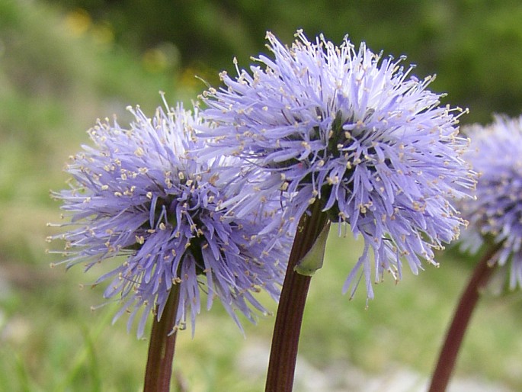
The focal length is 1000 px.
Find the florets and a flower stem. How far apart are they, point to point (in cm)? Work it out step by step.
Florets: at (348, 146), depth ≈ 8.1 cm
Flower stem: at (293, 304), depth ≈ 8.0 cm
Difference in the image plane ≈ 1.4 cm
Depth difference = 8.1 - 8.0 = 0.1 cm
Distance = sqrt(difference in the image plane^2 + depth difference^2) = sqrt(1.4^2 + 0.1^2) = 1.4 cm
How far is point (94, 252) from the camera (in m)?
0.09
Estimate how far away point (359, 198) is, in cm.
7.9
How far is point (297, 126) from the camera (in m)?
0.08
